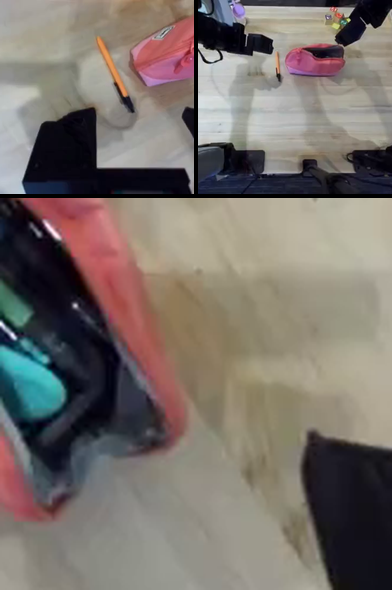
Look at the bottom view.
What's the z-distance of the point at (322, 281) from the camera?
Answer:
15.8 in
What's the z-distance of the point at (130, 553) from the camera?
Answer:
15.9 in
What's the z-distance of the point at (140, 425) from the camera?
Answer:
13.6 in
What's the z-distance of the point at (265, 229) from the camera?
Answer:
15.5 in
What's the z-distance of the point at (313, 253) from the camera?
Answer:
15.7 in
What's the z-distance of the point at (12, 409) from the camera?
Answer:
13.8 in
